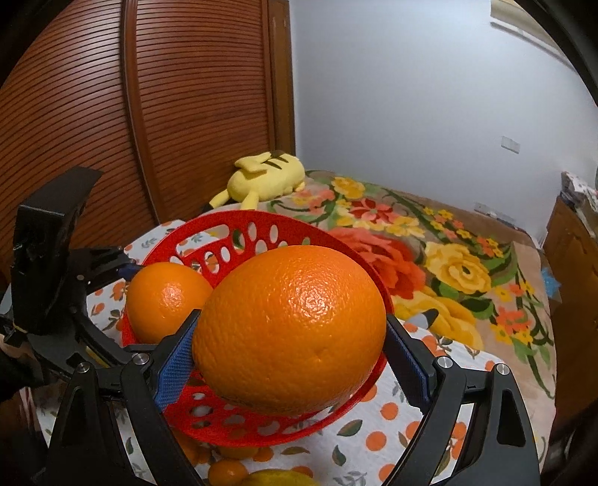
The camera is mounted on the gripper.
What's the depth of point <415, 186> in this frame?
~1734 mm

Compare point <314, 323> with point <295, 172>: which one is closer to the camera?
point <314, 323>

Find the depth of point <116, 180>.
~619 mm

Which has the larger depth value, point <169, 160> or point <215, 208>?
point <215, 208>

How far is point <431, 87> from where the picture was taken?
~1183 mm

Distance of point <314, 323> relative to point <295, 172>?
~1071 mm

